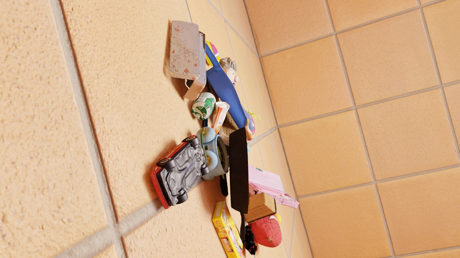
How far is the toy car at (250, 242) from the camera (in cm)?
100.8
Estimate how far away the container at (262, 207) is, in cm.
108.9
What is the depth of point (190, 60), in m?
0.805
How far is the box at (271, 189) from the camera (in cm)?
123.7
